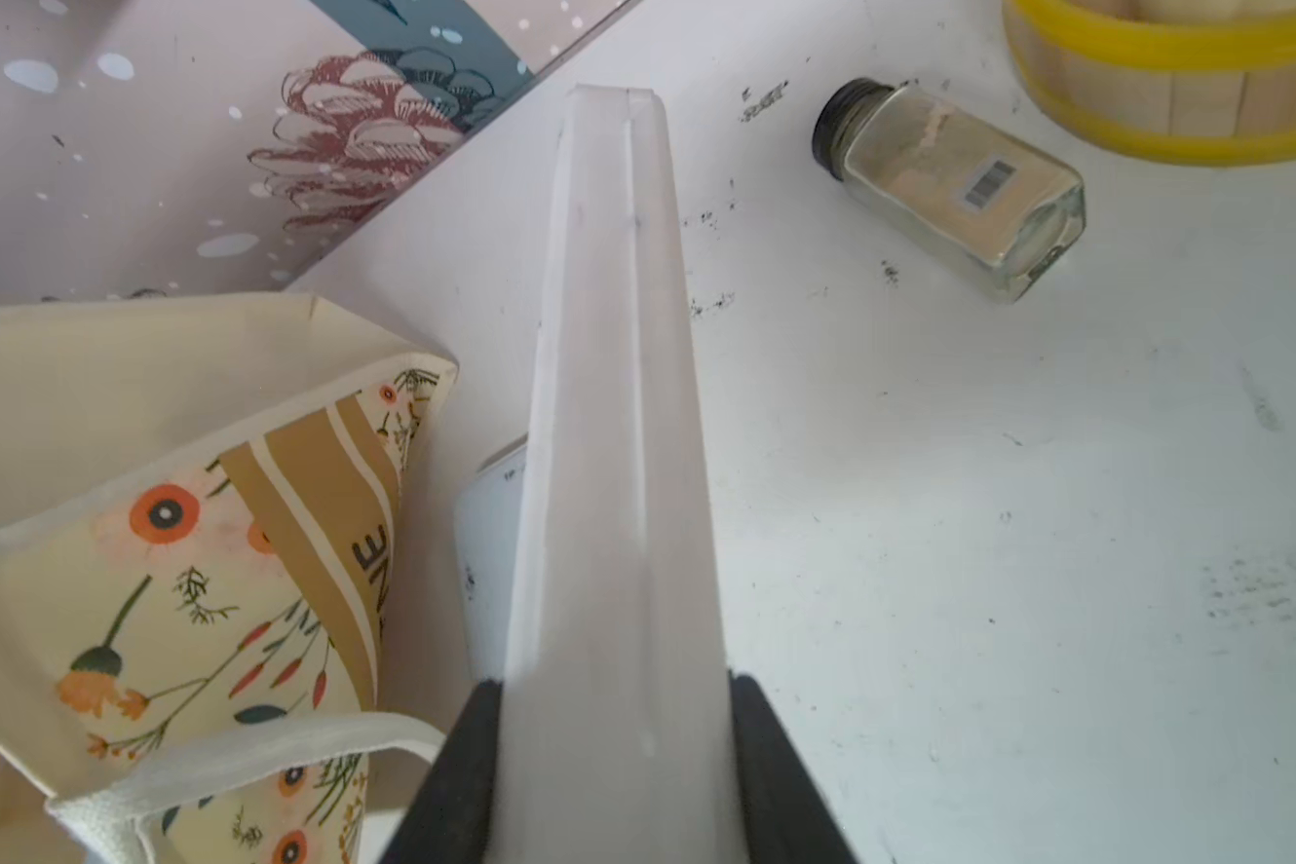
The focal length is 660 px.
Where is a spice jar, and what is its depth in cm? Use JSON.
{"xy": [949, 185], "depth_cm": 25.4}
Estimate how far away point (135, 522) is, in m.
0.262
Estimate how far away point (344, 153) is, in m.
0.607
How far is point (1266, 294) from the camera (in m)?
0.222
